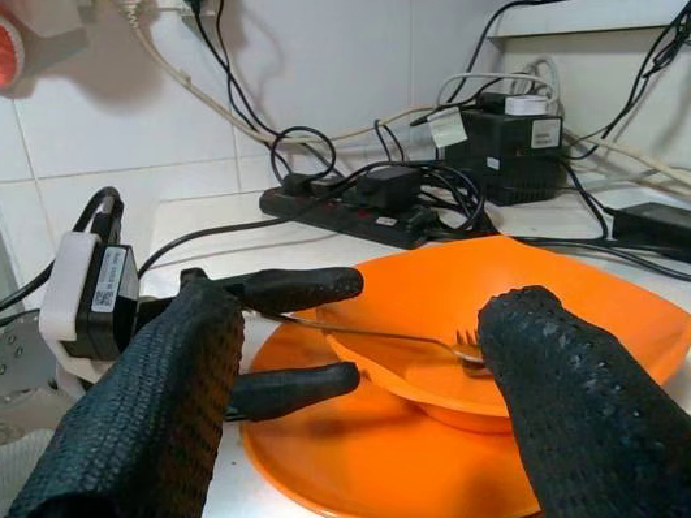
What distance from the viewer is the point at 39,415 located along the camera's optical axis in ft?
0.78

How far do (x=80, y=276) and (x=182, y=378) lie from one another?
0.15m

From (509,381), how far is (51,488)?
69mm

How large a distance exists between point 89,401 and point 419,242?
1.694 ft

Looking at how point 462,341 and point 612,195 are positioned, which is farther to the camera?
point 612,195

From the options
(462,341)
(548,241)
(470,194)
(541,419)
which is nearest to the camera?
(541,419)

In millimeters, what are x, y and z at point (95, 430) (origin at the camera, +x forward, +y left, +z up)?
(60, 29, -20)

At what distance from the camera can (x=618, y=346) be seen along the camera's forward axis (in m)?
0.07

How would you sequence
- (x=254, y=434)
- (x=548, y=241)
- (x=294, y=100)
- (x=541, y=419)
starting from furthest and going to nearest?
(x=294, y=100), (x=548, y=241), (x=254, y=434), (x=541, y=419)

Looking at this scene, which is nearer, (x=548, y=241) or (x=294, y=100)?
(x=548, y=241)

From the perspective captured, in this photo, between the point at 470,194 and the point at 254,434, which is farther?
the point at 470,194

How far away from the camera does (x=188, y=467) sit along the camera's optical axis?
2.71 inches

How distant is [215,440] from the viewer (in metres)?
0.08

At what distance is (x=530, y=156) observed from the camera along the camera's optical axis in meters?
0.67

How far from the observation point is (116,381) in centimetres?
6.6

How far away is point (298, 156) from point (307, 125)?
0.167 feet

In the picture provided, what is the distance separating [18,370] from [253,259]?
1.053 feet

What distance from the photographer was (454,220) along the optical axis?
0.64m

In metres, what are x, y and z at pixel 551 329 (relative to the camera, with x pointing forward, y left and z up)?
(0.080, -0.032, -0.011)

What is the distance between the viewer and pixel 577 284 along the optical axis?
0.34 metres

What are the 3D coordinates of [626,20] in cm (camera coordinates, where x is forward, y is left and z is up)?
(58.7, -31.7, 27.0)

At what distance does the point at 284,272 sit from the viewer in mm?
265

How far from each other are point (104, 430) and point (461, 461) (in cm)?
22.5
